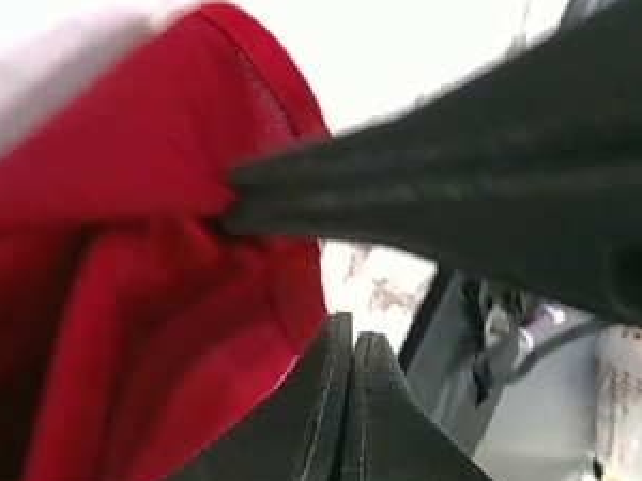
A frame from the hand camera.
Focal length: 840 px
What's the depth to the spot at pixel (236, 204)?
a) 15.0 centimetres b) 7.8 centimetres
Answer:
a
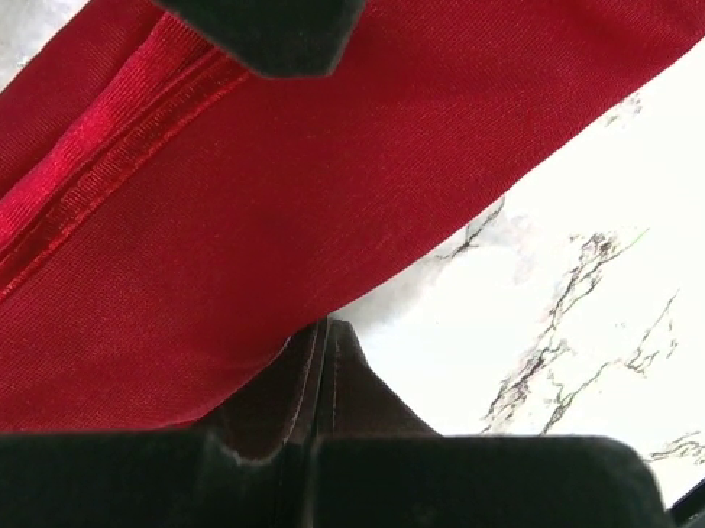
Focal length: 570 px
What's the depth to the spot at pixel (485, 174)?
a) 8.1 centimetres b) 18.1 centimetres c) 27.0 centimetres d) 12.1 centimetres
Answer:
d
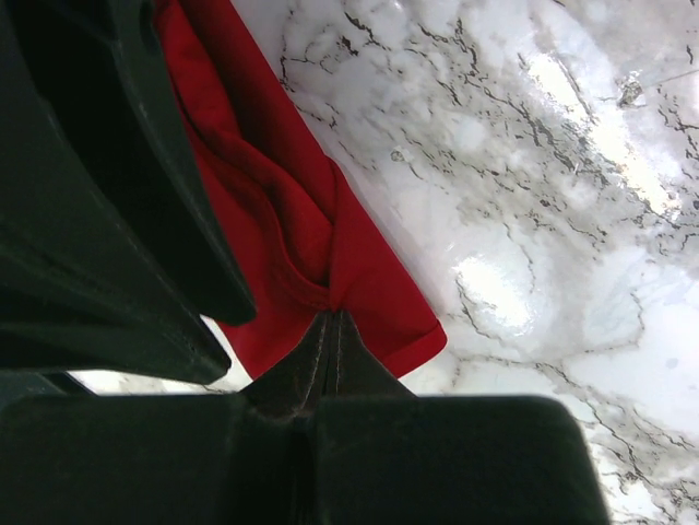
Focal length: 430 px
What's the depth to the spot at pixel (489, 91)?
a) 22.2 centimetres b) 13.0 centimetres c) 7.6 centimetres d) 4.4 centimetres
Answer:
b
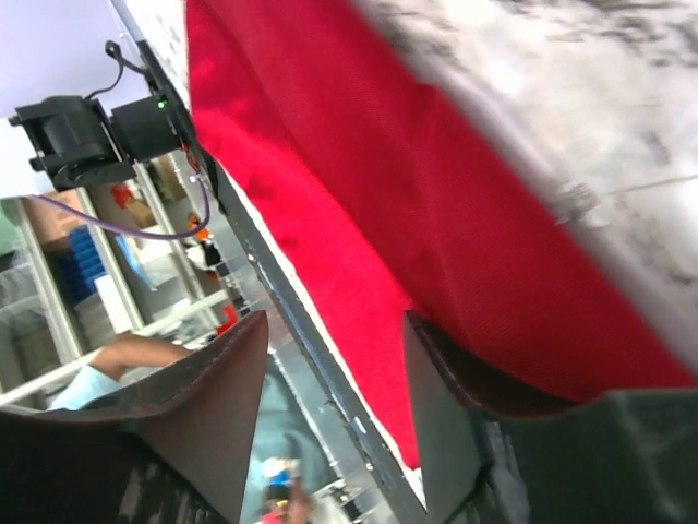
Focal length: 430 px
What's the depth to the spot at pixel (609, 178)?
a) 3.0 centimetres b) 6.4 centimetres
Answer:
b
